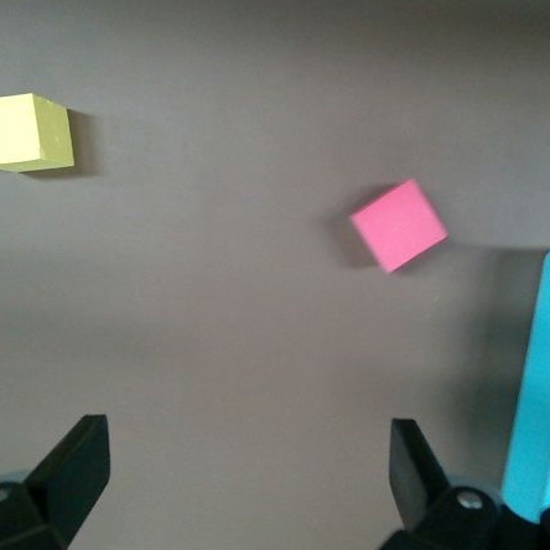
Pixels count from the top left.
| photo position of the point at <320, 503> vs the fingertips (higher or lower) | lower |
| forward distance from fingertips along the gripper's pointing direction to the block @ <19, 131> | 11.4 inches |
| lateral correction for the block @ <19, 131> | left |
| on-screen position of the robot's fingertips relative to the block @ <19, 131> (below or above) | below |
